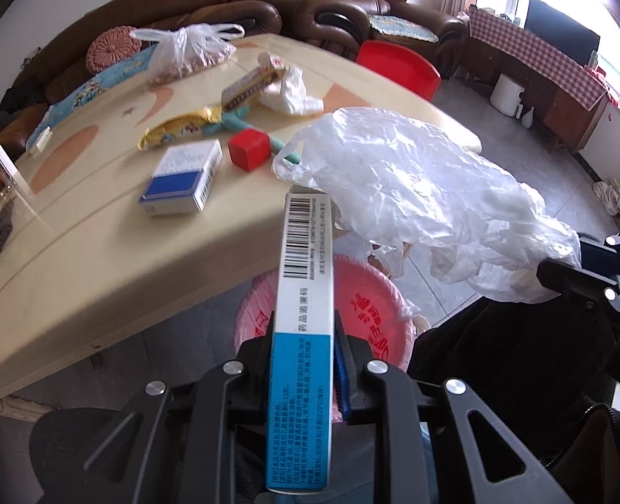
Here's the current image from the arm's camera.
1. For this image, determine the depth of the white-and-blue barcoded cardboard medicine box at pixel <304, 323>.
Depth: 0.077 metres.
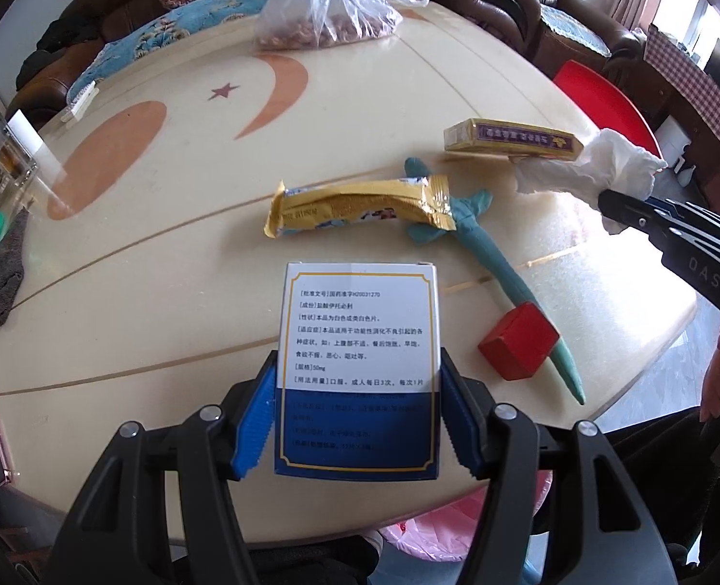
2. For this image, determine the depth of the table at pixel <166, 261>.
Depth: 0.177 metres.
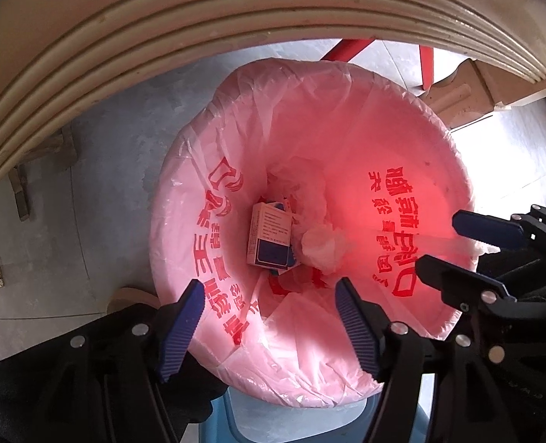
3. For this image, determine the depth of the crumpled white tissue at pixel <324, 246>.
Depth: 0.346 metres.
